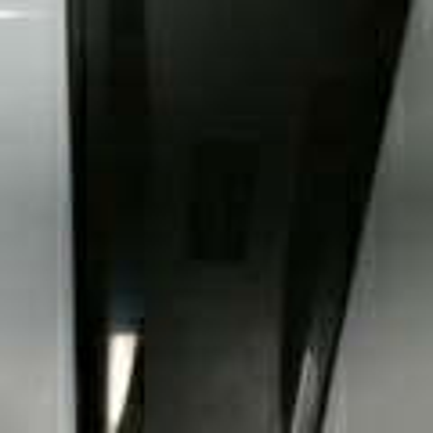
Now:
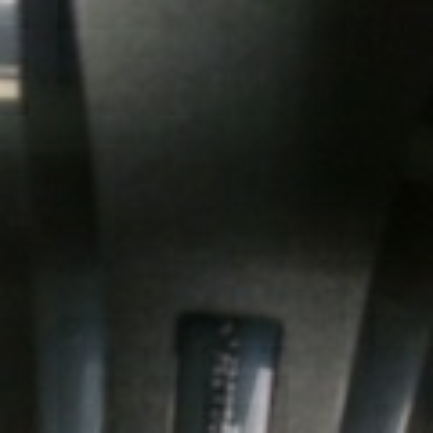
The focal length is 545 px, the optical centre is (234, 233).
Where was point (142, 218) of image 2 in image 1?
[174, 75]
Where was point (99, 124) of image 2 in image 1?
[150, 14]
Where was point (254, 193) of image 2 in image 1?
[241, 57]
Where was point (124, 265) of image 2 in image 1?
[163, 107]
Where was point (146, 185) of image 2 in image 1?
[177, 54]
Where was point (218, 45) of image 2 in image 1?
out of view
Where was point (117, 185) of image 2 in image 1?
[159, 54]
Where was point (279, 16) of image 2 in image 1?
out of view
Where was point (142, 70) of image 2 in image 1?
out of view
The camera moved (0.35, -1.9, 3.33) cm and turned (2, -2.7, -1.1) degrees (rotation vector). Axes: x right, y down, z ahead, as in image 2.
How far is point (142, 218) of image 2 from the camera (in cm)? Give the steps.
Same point in image 1: (174, 75)
Lens distortion: small
With the camera's turn undone = (174, 75) rotated by (-2, 2.7, 1.1) degrees = (203, 95)
Disparity in y = 95 − 218 = -123 px
Pixels from centre = 95 − 233 = -138 px
Depth = (focal length × move down − pixels from centre × move ahead) / disparity = (545 × (-1.9) − (-138) × 3.33) / (-123) = (-1035.5 − (-459.54)) / (-123) = -575.96 / (-123) = 4.7 cm
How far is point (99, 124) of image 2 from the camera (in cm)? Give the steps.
Same point in image 1: (150, 14)
Lens distortion: small
With the camera's turn undone = (150, 14) rotated by (-2, 2.7, 1.1) degrees = (181, 36)
Disparity in y = 36 − 124 = -88 px
Pixels from centre = 36 − 233 = -197 px
Depth = (focal length × move down − pixels from centre × move ahead) / disparity = (545 × (-1.9) − (-197) × 3.33) / (-88) = (-1035.5 − (-656.01)) / (-88) = -379.49 / (-88) = 4.3 cm
